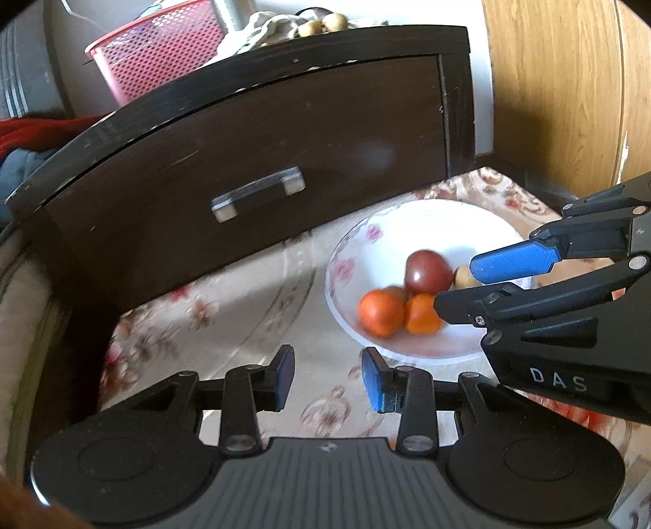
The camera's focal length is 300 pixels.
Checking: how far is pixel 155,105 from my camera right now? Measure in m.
around 0.203 m
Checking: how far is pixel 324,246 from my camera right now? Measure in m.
around 0.326 m
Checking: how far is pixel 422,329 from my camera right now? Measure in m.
around 0.218 m
